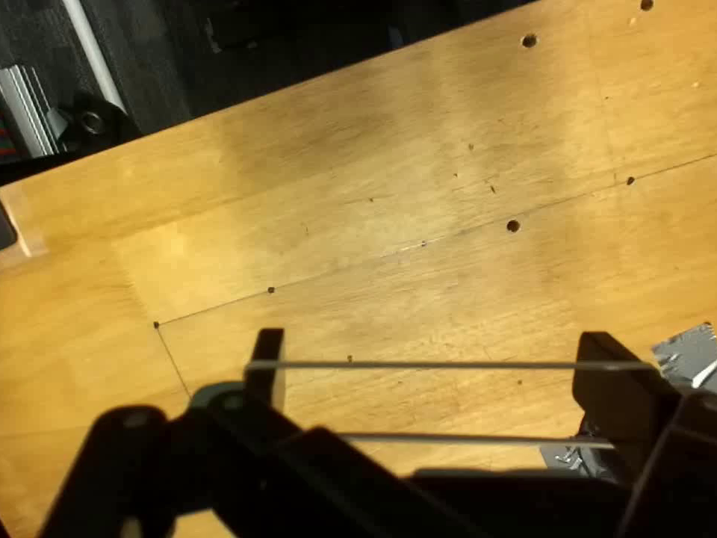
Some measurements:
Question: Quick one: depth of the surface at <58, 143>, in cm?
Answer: 118

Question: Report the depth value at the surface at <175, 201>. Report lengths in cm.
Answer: 42

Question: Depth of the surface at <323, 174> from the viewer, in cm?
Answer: 42

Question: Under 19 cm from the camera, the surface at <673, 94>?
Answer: No

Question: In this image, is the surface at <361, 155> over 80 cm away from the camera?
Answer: No

